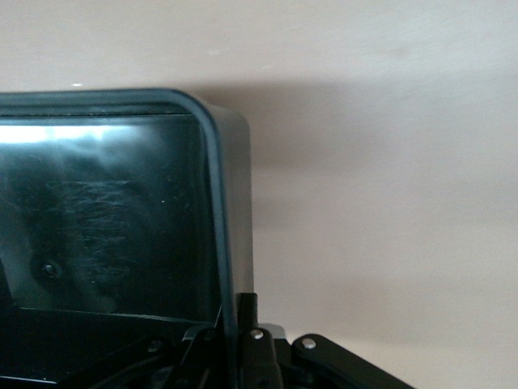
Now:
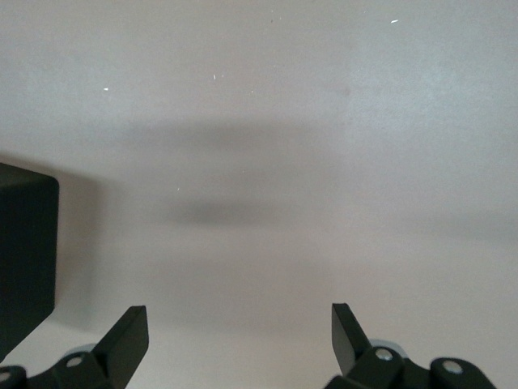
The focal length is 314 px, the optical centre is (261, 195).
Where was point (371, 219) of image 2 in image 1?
[442, 222]
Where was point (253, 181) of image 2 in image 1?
[280, 187]
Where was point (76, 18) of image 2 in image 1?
out of view
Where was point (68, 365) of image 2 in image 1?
on the gripper
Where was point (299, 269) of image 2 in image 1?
[348, 289]
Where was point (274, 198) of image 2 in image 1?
[310, 206]
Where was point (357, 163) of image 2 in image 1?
[420, 151]
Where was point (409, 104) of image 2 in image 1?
[497, 59]
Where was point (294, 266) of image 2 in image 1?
[340, 286]
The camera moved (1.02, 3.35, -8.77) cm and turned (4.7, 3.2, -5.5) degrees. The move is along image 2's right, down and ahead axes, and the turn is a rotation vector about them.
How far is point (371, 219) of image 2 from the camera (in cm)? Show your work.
Match in image 1: (442, 222)
Lens distortion: small
Corrected for the turn = (442, 222) rotated by (-4.7, -3.2, 5.5) degrees = (417, 263)
Disparity in x = 417 - 371 = 46 px
Pixels from centre = 417 - 261 = 156 px
Depth = (focal length * move right - pixels from centre * move ahead) / disparity = (314 * 1.02 - 156 * (-8.77)) / 46 = (320.28 - (-1368.12)) / 46 = 1688.4 / 46 = 36.7 cm
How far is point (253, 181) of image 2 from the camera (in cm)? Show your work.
Match in image 1: (280, 187)
Lens distortion: small
Corrected for the turn = (280, 187) rotated by (-4.7, -3.2, 5.5) degrees = (262, 214)
Disparity in y = 214 - 181 = 33 px
Pixels from centre = 214 - 195 = 19 px
Depth = (focal length * move down - pixels from centre * move ahead) / disparity = (314 * 3.35 - 19 * (-8.77)) / 33 = (1051.9 - (-166.63)) / 33 = 1218.53 / 33 = 36.9 cm
